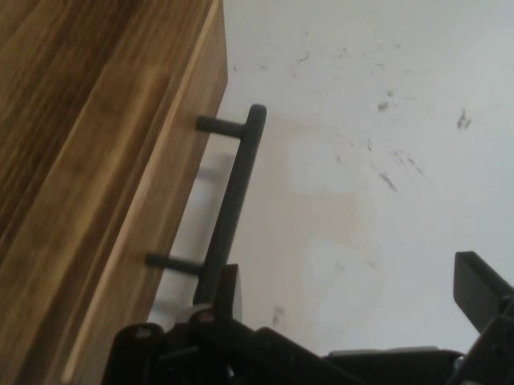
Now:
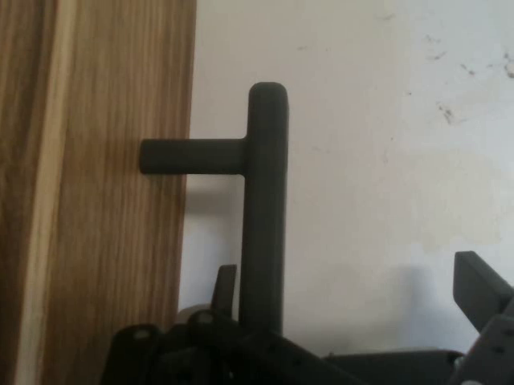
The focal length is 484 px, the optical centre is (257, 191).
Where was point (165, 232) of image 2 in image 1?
[191, 170]
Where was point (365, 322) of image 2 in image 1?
[279, 242]
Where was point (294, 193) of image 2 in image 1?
[256, 178]
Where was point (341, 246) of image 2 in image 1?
[275, 206]
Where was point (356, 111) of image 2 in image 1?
[296, 149]
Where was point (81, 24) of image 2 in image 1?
[201, 54]
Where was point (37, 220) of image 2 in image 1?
[175, 103]
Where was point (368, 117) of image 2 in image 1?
[301, 152]
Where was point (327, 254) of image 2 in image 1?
[267, 208]
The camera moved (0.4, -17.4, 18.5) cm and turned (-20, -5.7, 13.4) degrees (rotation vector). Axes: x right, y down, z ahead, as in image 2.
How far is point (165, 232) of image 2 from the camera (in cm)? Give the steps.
In image 1: (191, 170)
Lens distortion: small
Corrected for the turn = (191, 170) rotated by (20, 5.7, -13.4) degrees = (213, 5)
Shift in y = 5 - 232 = -227 px
Pixels from centre = 5 - 191 = -186 px
Depth = (focal length × move down - pixels from centre × move ahead) / shift = (484 × (-17.4) - (-186) × 18.5) / (-227) = (-8421.6 - (-3441)) / (-227) = -4980.6 / (-227) = 21.9 cm
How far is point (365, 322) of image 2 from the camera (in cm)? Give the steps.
In image 1: (279, 242)
Lens distortion: small
Corrected for the turn = (279, 242) rotated by (20, 5.7, -13.4) degrees = (320, 59)
Shift in y = 59 - 322 = -263 px
Pixels from centre = 59 - 191 = -132 px
Depth = (focal length × move down - pixels from centre × move ahead) / shift = (484 × (-17.4) - (-132) × 18.5) / (-263) = (-8421.6 - (-2442)) / (-263) = -5979.6 / (-263) = 22.7 cm
